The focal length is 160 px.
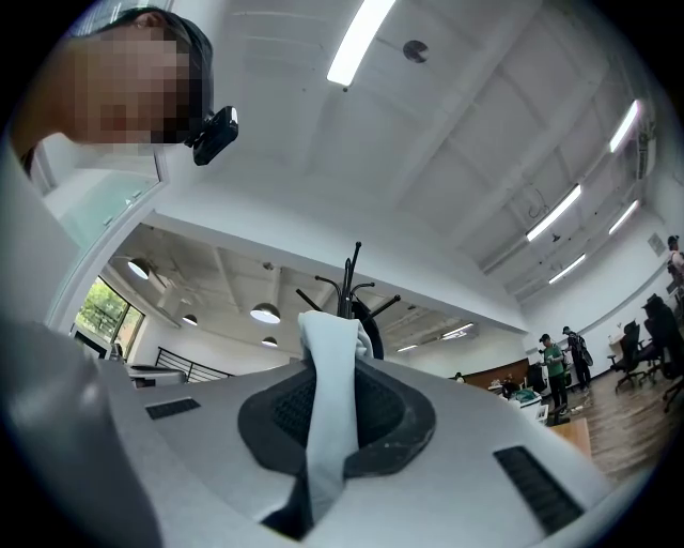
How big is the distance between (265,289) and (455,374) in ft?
22.877

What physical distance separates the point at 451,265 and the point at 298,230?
2435mm

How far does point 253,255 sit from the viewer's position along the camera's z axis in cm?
129.9

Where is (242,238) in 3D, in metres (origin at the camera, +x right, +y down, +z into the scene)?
(-0.814, -0.297, 1.162)

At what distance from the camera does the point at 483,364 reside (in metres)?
3.948

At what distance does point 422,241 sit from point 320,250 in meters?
1.837

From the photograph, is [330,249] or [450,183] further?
[450,183]

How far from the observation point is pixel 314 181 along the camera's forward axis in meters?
2.114

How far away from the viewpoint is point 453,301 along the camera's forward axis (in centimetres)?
187.4

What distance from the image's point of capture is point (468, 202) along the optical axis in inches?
87.55

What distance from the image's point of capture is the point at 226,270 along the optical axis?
11.766ft

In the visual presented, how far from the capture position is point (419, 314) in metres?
4.714

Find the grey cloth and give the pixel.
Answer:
(327, 399)

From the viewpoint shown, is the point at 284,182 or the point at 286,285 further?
the point at 286,285

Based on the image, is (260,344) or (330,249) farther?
(260,344)

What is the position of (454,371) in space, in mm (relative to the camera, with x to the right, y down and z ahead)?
(3982, 3457, 4588)

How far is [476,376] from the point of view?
404.1 cm

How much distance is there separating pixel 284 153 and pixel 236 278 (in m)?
3.577
